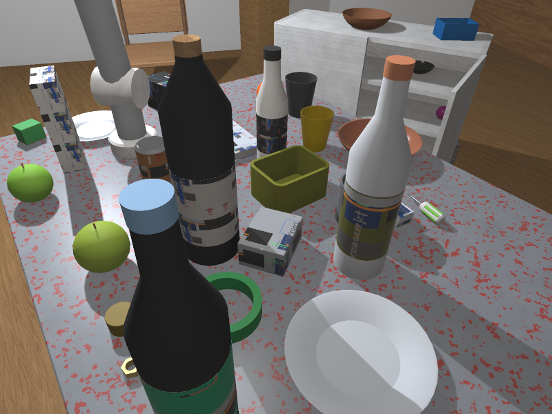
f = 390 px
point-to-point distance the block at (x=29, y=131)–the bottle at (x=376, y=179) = 77.1 centimetres
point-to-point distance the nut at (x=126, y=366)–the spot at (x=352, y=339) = 27.1 centimetres
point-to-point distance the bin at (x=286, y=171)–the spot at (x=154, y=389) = 52.1 centimetres
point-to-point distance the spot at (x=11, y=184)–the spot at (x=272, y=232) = 45.4 centimetres
